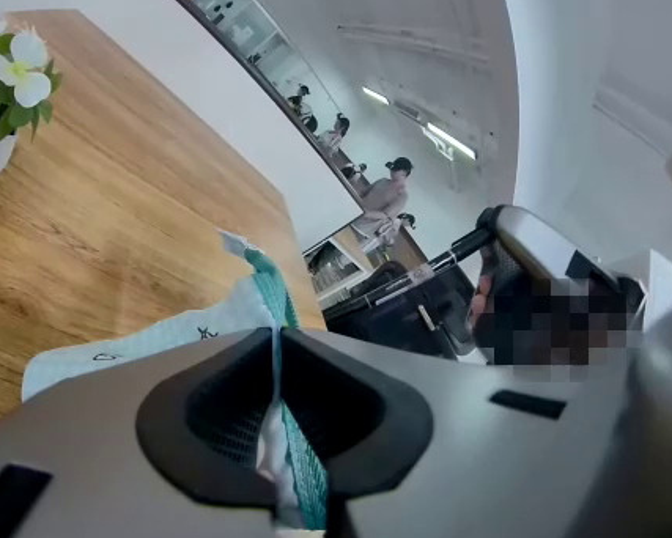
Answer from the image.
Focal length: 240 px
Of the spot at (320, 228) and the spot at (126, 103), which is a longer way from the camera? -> spot at (320, 228)
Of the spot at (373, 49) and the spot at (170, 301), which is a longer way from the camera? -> spot at (373, 49)
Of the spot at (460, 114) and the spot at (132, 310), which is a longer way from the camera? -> spot at (460, 114)
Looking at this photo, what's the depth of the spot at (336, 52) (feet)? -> 13.8
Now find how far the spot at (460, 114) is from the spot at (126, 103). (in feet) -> 15.9
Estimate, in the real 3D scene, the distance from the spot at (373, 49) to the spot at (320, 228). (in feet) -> 16.9
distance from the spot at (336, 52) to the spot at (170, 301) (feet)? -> 21.0
